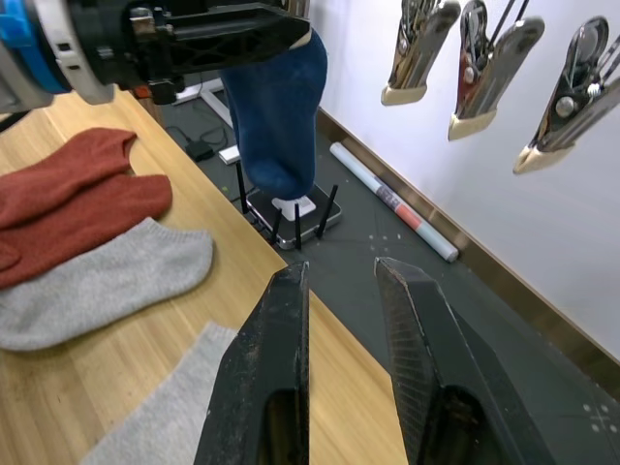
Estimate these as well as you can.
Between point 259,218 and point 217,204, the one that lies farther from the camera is point 259,218.
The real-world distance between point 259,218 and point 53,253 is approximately 83 cm.
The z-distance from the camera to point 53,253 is 32 cm.
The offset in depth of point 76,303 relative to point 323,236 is -86 cm.
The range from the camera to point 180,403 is 25 cm.
